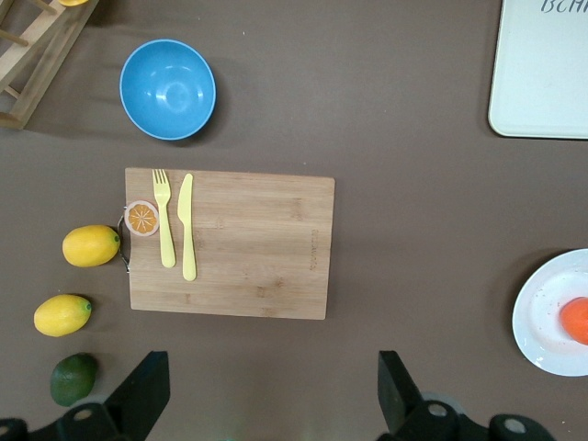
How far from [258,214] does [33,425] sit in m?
0.581

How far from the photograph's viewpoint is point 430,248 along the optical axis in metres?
0.588

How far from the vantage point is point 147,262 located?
582 mm

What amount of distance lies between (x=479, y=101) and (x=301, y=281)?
0.396 m

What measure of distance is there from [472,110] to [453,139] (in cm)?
5.1

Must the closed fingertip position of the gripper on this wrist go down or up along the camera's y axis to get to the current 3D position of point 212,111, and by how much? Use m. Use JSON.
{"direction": "up", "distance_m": 0.223}

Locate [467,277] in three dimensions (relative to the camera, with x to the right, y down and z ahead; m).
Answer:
(0.287, 0.090, 0.598)

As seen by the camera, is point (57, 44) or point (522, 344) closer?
point (57, 44)

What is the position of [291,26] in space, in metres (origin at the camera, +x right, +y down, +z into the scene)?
(-0.008, -0.295, 0.526)

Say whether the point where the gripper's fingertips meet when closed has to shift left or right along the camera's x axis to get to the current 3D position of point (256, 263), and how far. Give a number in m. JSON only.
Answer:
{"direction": "left", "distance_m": 0.055}

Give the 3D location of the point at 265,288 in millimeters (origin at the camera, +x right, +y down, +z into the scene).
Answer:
(-51, 105, 590)

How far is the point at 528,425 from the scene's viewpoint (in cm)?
9.3

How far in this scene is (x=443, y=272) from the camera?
596 mm

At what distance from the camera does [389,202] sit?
57.5 cm

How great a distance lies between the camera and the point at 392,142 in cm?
55.7

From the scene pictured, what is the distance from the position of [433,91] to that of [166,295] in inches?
21.18

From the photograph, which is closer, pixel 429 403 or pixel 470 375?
pixel 429 403

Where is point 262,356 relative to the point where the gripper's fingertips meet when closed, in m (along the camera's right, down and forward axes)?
(-0.051, 0.171, 0.461)

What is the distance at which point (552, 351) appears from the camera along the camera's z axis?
2.009 ft

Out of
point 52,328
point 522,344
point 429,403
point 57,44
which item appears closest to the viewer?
point 429,403

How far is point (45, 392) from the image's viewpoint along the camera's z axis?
64.0cm

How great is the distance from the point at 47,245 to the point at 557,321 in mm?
876

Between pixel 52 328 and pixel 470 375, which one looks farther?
pixel 470 375

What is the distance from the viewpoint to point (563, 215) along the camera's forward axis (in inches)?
22.74

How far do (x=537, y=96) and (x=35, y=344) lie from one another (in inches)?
36.55

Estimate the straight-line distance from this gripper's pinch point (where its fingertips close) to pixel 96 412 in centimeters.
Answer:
7.8

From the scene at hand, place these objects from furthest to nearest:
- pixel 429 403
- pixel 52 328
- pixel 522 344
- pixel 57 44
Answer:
pixel 522 344 → pixel 52 328 → pixel 57 44 → pixel 429 403
